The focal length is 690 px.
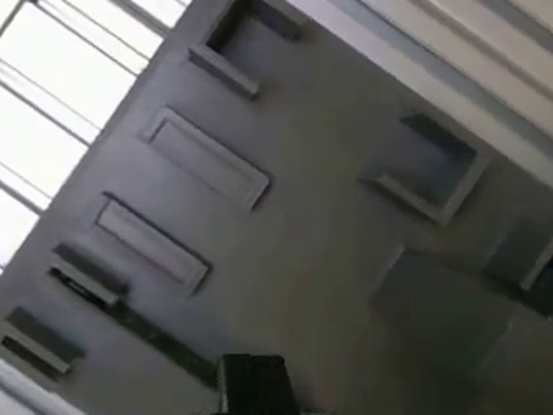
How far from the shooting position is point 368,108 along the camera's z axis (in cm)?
31.6

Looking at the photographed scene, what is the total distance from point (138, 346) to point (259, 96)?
4.94 inches

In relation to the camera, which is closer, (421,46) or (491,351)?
(491,351)

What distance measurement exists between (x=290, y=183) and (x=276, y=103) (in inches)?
1.45

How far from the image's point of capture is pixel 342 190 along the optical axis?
316mm

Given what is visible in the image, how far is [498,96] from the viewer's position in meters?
0.330

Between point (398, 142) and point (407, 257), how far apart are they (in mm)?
52

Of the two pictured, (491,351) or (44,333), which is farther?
(44,333)

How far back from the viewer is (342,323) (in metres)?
0.321

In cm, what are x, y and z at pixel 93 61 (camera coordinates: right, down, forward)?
(-8.5, -6.8, 30.9)

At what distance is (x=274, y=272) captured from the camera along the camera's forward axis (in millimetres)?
316

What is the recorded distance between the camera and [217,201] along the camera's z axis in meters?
0.310

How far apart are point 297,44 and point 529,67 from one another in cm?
11.0

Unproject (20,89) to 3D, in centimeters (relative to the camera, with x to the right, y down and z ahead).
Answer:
(-12.0, -5.5, 30.9)

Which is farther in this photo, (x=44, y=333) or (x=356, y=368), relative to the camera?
(x=356, y=368)

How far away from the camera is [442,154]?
0.319m

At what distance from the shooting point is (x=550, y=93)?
33.2 centimetres

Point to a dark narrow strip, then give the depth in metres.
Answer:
(140, 328), 0.296 metres
